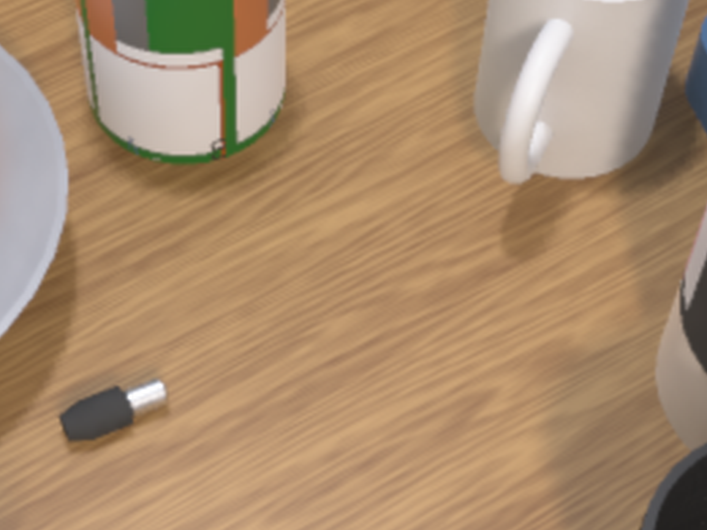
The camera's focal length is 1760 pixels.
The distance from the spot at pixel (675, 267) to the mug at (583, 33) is 9.2 centimeters.
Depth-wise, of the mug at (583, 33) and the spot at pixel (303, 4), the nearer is the mug at (583, 33).
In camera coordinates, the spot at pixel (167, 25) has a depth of 56.3 centimeters.
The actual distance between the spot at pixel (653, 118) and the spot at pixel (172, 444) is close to 21.0 centimeters.
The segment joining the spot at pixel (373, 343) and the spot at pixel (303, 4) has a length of 15.5 centimeters.
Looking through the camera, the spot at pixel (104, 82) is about 60.1 centimeters away.
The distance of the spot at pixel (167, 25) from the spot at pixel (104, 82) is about 4.7 centimeters.
